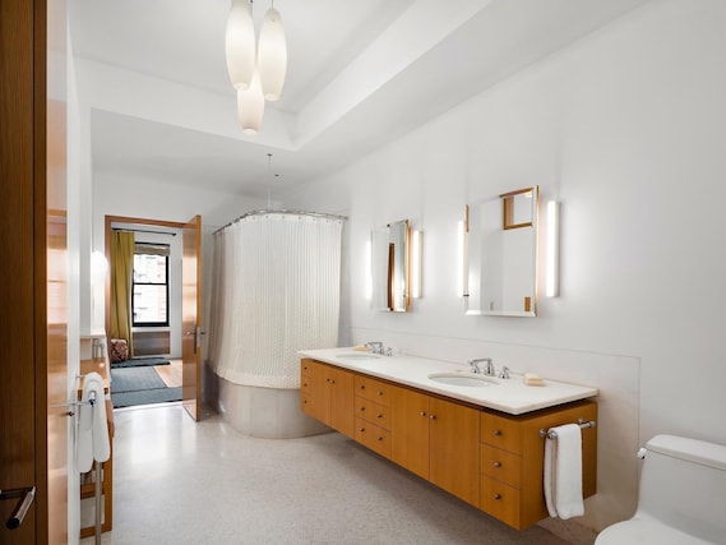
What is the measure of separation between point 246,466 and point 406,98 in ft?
9.66

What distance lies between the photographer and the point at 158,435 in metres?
3.92

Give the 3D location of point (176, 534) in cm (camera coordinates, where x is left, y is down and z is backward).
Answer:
(103, 145, -232)

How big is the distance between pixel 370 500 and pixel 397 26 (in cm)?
297

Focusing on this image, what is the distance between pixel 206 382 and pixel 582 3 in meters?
5.03

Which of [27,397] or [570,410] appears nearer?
[27,397]

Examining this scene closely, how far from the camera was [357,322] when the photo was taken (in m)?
4.13

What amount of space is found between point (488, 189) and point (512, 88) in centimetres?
62

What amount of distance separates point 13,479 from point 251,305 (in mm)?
3265

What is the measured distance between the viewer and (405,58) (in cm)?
253

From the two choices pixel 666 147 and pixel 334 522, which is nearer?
pixel 666 147

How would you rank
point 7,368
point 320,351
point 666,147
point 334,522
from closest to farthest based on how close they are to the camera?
point 7,368 → point 666,147 → point 334,522 → point 320,351

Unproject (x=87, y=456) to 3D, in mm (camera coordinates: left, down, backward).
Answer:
(1172, 781, -1766)

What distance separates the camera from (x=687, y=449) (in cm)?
173

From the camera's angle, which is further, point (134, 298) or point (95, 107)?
point (134, 298)

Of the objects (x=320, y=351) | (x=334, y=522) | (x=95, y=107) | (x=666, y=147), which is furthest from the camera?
(x=320, y=351)

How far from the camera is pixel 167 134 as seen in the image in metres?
3.51

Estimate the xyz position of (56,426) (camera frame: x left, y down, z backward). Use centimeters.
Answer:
(76, 38, -103)

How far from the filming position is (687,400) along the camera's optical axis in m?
1.91

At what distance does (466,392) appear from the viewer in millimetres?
2130

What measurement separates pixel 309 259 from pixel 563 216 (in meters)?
2.30

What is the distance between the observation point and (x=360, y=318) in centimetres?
409

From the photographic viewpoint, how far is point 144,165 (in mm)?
4362
